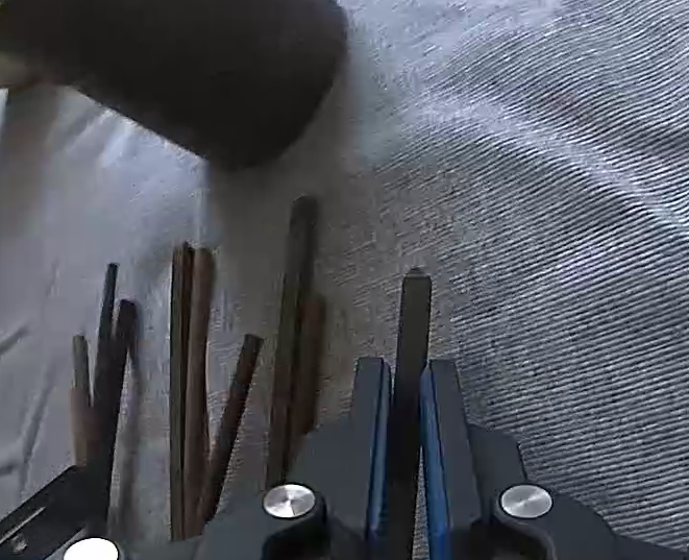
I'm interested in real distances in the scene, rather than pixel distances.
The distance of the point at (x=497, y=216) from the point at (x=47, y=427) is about 23 centimetres.
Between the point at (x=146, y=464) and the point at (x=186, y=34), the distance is 14 centimetres.
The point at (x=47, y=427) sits 27 centimetres from the camera.
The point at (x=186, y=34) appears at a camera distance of 16 centimetres.
